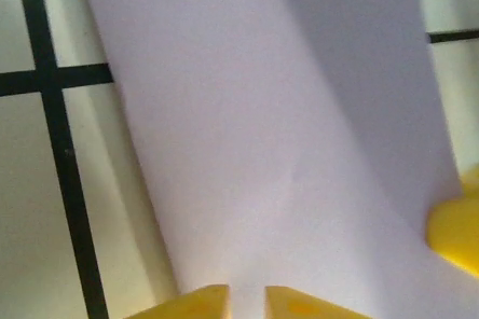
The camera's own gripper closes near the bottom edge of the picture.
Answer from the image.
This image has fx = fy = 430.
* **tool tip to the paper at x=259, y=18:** 68 mm.
